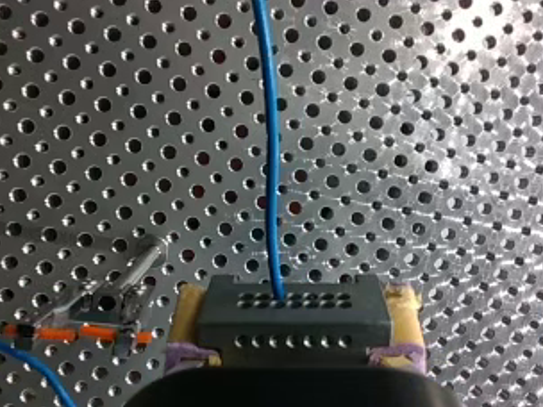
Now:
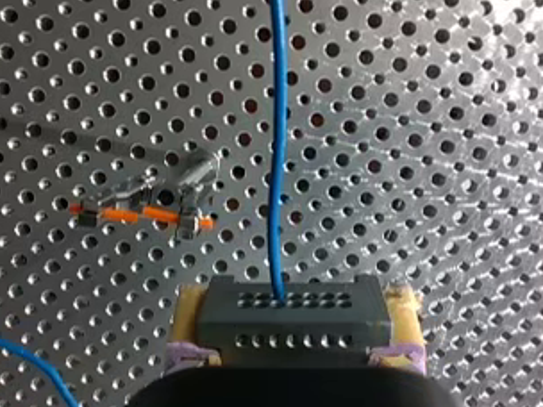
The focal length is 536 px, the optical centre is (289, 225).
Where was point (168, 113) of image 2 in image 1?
[116, 201]
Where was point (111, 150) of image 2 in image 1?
[58, 240]
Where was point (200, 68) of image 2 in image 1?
[147, 158]
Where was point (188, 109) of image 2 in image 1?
[135, 197]
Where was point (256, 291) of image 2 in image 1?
on the gripper
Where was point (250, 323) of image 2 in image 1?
on the gripper
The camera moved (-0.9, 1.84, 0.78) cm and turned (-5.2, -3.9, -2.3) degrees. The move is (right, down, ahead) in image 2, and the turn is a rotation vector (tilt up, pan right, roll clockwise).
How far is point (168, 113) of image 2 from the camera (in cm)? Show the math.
Same point in image 1: (116, 201)
Lens distortion: small
With the camera's turn undone = (116, 201) rotated by (5.2, 3.9, 2.3) degrees = (156, 147)
Shift in y = 147 - 113 = 34 px
Pixels from centre = 147 - 225 = -78 px
Depth = (focal length · move down - pixels from centre · move ahead) / shift = (536 · 1.84 - (-78) · 0.78) / 34 = (986.24 - (-60.84)) / 34 = 1047.08 / 34 = 30.8 cm
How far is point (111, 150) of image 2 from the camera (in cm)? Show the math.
Same point in image 1: (58, 240)
Lens distortion: small
With the camera's turn undone = (58, 240) rotated by (5.2, 3.9, 2.3) degrees = (100, 183)
Shift in y = 183 - 150 = 33 px
Pixels from centre = 183 - 225 = -42 px
Depth = (focal length · move down - pixels from centre · move ahead) / shift = (536 · 1.84 - (-42) · 0.78) / 33 = (986.24 - (-32.76)) / 33 = 1019 / 33 = 30.9 cm
